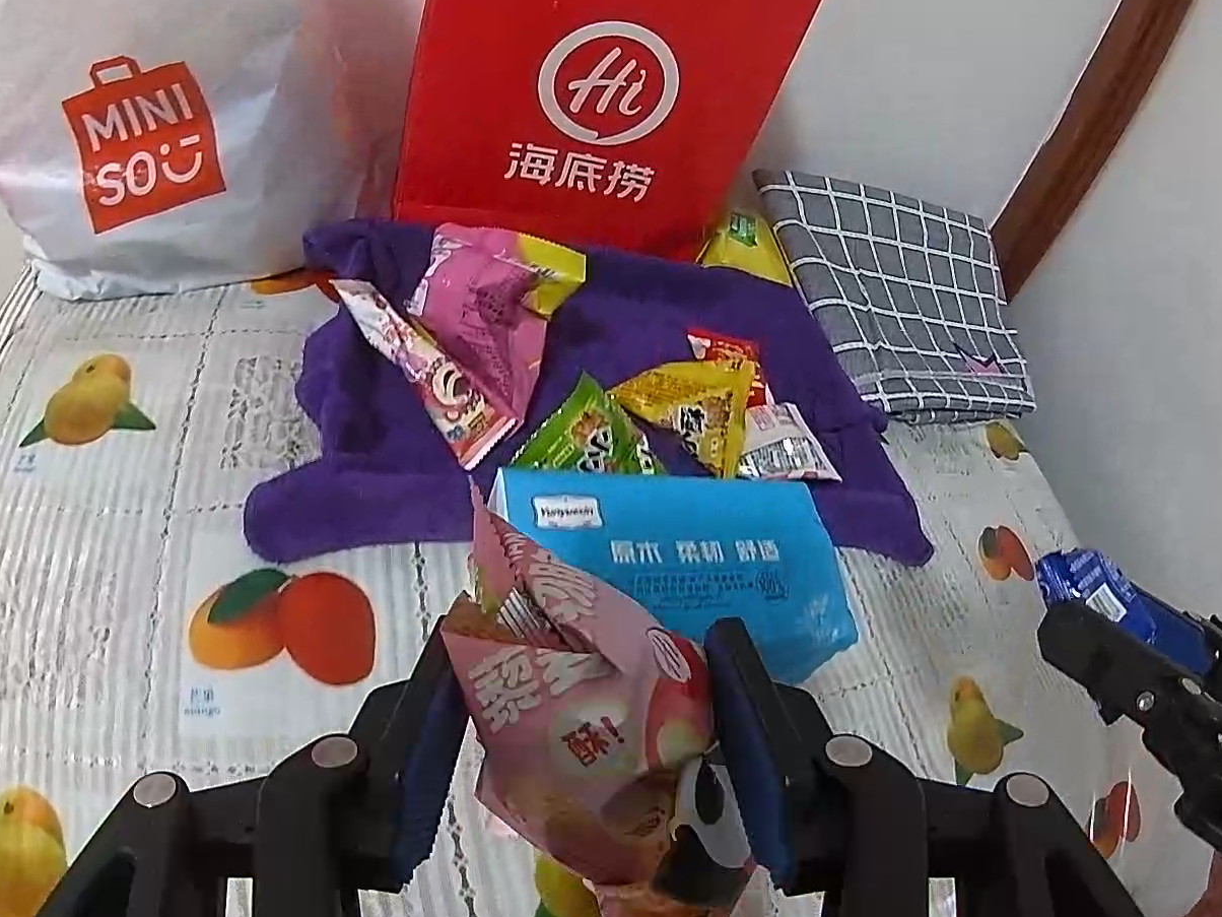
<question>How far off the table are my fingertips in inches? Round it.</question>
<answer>5</answer>
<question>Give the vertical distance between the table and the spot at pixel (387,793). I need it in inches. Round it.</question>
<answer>7</answer>
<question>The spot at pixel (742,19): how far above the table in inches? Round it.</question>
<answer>9</answer>
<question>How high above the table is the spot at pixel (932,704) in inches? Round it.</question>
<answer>0</answer>
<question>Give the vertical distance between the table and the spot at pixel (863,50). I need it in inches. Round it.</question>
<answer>9</answer>
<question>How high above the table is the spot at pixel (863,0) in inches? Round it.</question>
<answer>11</answer>
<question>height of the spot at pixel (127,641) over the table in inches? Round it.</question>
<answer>0</answer>
